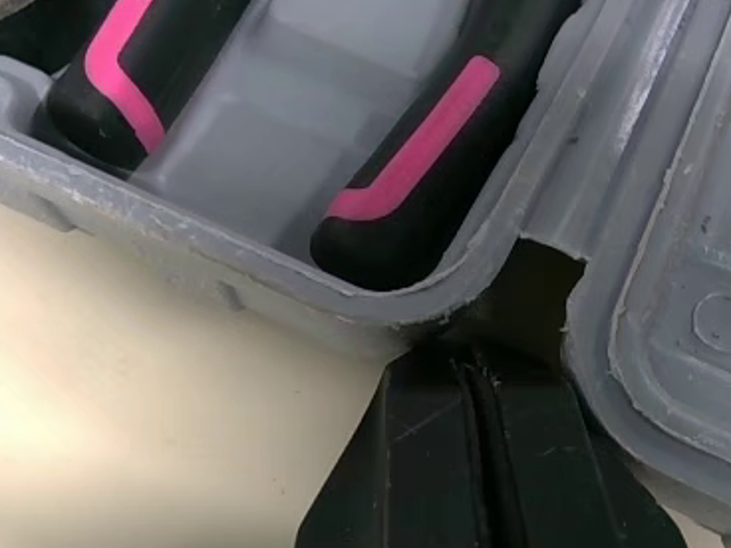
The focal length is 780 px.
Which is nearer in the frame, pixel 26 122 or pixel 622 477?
pixel 622 477

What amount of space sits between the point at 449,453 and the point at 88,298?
0.176ft

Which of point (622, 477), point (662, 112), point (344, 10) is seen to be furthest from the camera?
point (344, 10)

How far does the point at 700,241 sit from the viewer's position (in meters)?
0.10

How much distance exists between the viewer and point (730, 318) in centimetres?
9.3

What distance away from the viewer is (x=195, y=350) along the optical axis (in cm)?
9.7

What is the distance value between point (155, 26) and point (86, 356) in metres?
0.04

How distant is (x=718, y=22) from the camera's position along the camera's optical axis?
3.81 inches

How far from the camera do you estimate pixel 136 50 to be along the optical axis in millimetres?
98

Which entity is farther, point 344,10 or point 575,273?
point 344,10

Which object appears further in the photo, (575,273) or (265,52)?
(265,52)

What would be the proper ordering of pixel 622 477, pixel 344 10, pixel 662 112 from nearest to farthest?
pixel 622 477 → pixel 662 112 → pixel 344 10

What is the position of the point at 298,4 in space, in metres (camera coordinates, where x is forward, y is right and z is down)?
(0.114, -0.010, -0.039)

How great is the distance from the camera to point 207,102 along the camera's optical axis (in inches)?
4.22

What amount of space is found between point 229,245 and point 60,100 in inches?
1.20

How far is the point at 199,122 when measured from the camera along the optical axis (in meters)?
0.11

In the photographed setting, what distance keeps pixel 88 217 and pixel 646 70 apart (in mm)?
69

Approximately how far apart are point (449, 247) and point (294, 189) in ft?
0.08

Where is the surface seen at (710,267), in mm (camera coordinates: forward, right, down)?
(95, 43, -1)

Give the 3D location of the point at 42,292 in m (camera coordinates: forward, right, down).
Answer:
(0.101, -0.041, 0.002)

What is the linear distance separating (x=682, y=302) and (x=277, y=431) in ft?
0.17

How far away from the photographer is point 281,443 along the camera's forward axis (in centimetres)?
9.3

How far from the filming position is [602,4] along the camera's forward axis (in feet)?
0.33
